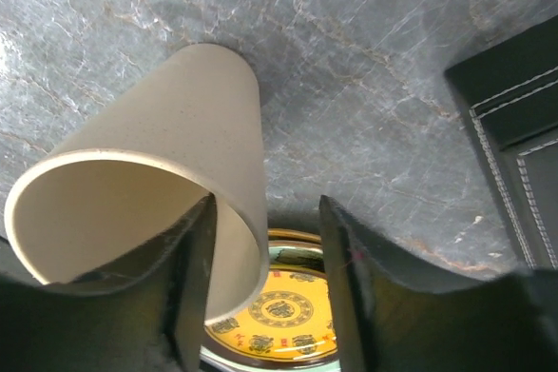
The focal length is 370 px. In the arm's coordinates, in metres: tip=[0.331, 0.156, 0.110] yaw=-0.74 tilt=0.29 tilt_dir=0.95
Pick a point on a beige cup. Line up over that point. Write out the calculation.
Beige cup: at (178, 140)
Spot straight below the gripper: (268, 204)
Error right in the image ~ -0.025 m
Error up in the image ~ 0.041 m
Image right, in the arm's axes = (cos(yaw), sin(yaw)) = (cos(-0.74), sin(-0.74)) = (0.738, -0.674)
Image up, in the arm's axes = (-sin(yaw), cos(yaw)) = (0.674, 0.738)
Move = error right * image right + error up * image up = -0.025 * (0.738, -0.674) + 0.041 * (0.674, 0.738) = (0.009, 0.047) m
Goal = tip + move = (0.331, 0.156) + (0.009, 0.047) = (0.340, 0.203) m
Distance to move = sqrt(0.009**2 + 0.047**2) = 0.048 m
Lined up before the move (within 0.02 m)? 0.048 >= 0.02, so no
